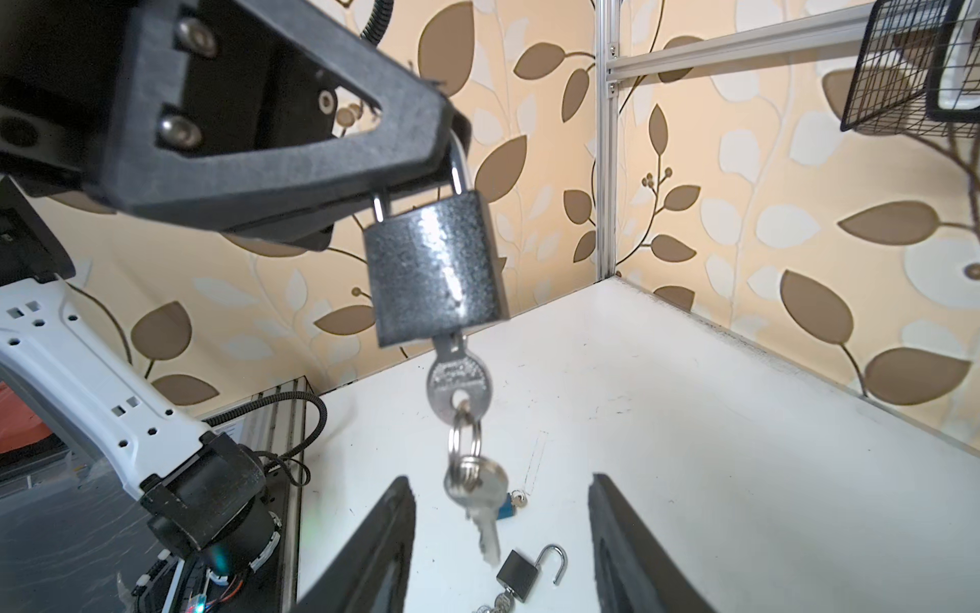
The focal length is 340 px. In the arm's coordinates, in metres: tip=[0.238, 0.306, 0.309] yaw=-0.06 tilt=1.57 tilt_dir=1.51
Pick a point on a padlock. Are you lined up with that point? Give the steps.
Padlock: at (438, 266)
Going straight down, the gripper lands at: (498, 494)
Gap right in the image ≈ -0.007 m
Gap up in the image ≈ 0.010 m
Image right, in the arm's axes = (cos(yaw), sin(yaw)) = (cos(-0.06), sin(-0.06)) = (0.998, -0.060)
Image up, in the arm's axes = (-sin(yaw), cos(yaw)) = (0.060, 0.998)
Move = gap right * image right + gap up * image up = -0.007 * (0.998, -0.060) + 0.010 * (0.060, 0.998) = (-0.006, 0.010) m
Goal = tip + move = (0.238, 0.306) + (-0.006, 0.010) = (0.232, 0.316) m
Length of the move = sqrt((-0.006)^2 + 0.010^2) = 0.012 m
Lined up (within 0.02 m)? 0.012 < 0.02, so yes
